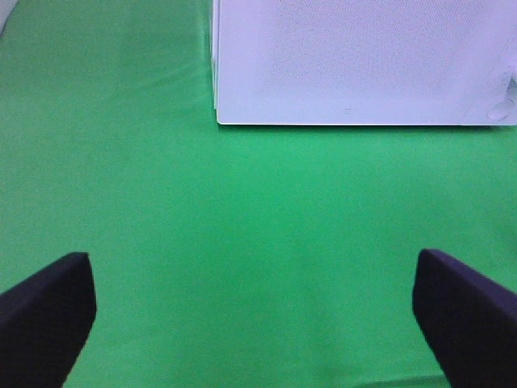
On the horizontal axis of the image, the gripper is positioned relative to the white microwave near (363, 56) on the left.
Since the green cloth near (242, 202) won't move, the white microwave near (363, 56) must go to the left in the image to meet it.
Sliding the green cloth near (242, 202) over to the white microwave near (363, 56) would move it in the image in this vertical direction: up.
